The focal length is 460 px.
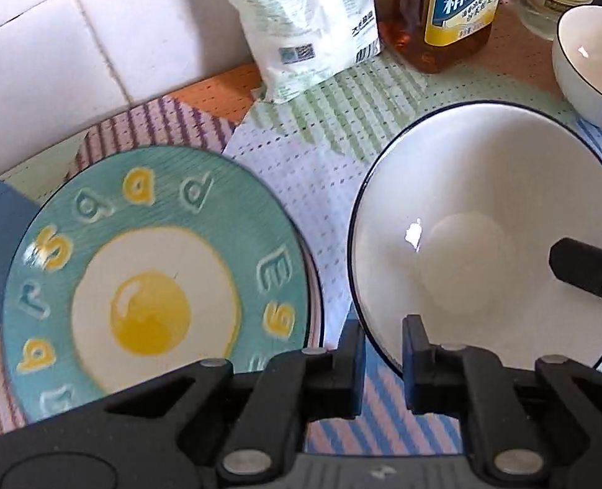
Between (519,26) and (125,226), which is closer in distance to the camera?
(125,226)

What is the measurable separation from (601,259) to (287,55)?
0.754 ft

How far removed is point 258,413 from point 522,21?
41.3cm

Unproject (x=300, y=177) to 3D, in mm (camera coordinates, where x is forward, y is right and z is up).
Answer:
(312, -1, 45)

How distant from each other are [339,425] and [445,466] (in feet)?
0.664

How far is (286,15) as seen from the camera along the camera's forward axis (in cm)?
26.3

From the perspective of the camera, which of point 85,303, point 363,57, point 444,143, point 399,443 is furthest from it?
point 363,57

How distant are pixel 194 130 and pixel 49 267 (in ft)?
0.481

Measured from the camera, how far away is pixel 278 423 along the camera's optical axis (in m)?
0.073

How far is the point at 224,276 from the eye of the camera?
268mm

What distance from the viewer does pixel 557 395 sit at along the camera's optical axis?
0.073 m

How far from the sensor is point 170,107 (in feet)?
1.131

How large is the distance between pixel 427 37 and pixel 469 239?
18.8 cm

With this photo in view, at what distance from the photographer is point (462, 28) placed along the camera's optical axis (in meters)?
0.296

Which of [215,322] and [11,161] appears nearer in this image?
[215,322]

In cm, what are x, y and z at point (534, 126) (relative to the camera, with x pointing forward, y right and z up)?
(16.4, 9.2, 4.7)

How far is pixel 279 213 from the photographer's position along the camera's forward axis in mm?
251

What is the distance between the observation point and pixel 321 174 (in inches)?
12.21

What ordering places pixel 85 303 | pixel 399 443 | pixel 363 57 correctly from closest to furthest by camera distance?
pixel 399 443
pixel 85 303
pixel 363 57

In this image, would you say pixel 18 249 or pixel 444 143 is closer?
pixel 444 143

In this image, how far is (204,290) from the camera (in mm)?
266

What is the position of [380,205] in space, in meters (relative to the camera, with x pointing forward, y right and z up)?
(0.179, 0.031, 0.015)

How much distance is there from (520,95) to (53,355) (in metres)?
0.382
